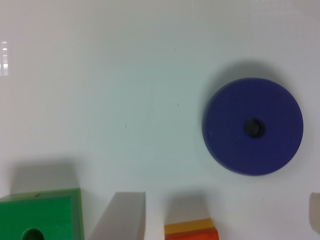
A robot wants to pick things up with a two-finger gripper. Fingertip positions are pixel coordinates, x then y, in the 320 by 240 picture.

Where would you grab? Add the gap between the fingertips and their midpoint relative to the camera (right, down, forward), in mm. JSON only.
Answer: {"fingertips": [[245, 181], [253, 72]], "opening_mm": 90, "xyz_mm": [73, 6, 253]}

